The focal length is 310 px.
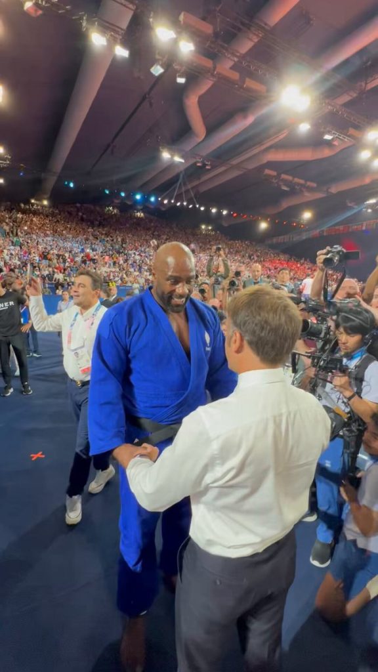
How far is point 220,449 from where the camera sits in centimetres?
79

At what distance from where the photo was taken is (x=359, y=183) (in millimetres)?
14023

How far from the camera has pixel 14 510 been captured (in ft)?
7.94

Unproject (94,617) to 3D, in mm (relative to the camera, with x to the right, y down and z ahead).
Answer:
(-510, 1511, 1688)

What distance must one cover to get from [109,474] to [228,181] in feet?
53.5

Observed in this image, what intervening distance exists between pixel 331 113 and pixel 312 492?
10.1 m

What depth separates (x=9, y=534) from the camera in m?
2.20

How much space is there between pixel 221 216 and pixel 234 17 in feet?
63.5

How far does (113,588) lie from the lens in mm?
1843

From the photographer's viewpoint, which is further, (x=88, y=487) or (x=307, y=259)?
(x=307, y=259)

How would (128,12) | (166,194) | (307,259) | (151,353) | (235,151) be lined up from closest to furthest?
(151,353) → (128,12) → (235,151) → (166,194) → (307,259)

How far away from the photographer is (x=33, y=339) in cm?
667

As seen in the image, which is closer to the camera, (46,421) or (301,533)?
(301,533)

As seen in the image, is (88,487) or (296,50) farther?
(296,50)

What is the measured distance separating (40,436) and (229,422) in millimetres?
3335

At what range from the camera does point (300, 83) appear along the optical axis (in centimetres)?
718

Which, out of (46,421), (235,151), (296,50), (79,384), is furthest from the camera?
(235,151)

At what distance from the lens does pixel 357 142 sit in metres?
9.88

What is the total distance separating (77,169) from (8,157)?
289 cm

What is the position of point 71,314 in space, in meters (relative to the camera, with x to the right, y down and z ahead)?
(-0.95, -0.17, 2.54)

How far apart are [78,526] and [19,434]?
1668 mm

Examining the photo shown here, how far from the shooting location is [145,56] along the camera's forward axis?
6.39m

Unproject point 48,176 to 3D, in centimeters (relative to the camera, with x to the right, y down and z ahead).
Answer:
(-654, -739, 1459)
